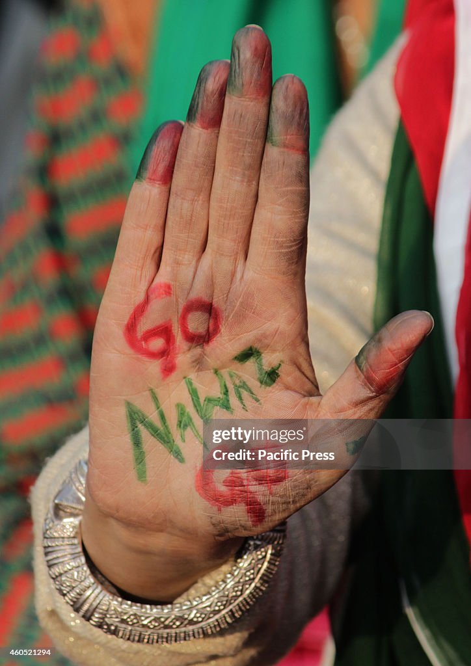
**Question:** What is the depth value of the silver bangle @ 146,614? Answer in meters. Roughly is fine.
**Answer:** Roughly 0.30 m from the viewpoint.

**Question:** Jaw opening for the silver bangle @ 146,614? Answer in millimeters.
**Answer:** My estimate is 66 mm.

